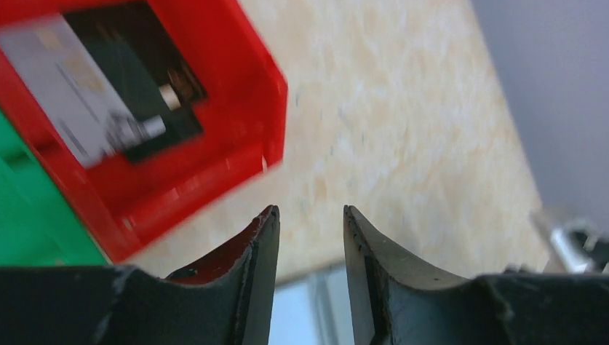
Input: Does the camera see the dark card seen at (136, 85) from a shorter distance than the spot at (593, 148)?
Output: Yes
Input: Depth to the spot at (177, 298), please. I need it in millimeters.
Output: Approx. 43 millimeters
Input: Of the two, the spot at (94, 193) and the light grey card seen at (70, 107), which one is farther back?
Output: The light grey card seen at (70, 107)
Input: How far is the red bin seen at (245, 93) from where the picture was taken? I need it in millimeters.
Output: Approx. 203 millimeters
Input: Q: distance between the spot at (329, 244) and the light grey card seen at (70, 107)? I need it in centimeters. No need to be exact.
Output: Approx. 20 centimeters
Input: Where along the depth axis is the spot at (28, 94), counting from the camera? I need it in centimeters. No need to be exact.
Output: Approx. 12 centimeters
